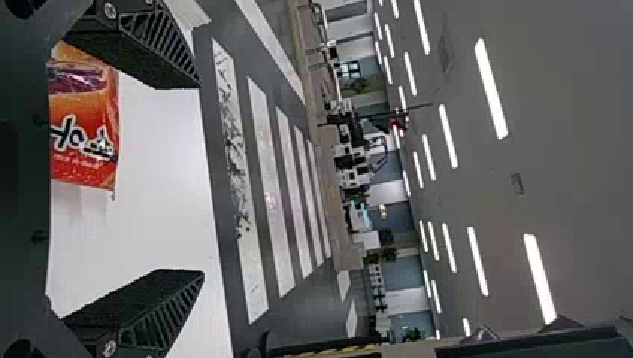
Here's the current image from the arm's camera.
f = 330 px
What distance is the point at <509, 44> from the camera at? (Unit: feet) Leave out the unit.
11.0
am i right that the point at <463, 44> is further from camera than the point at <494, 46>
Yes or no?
Yes
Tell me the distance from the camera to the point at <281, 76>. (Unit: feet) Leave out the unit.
16.4
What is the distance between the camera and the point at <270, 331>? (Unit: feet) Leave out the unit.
8.5
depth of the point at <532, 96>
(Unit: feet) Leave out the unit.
10.2
